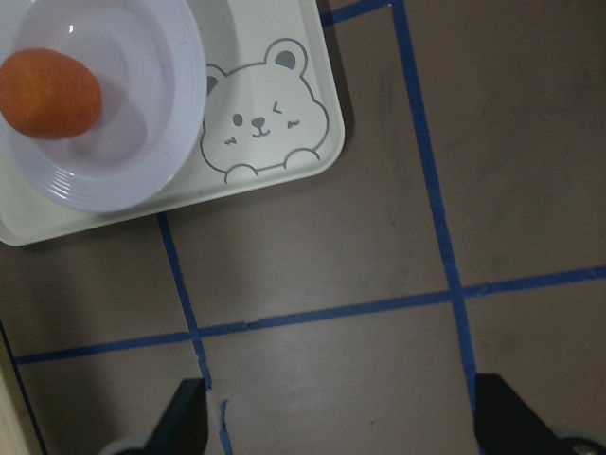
The TCP must translate sideways to align with the round plate at x=139, y=46, by 156 mm to the left.
The gripper's remaining advance to be level with the round plate at x=139, y=46 is 236 mm.
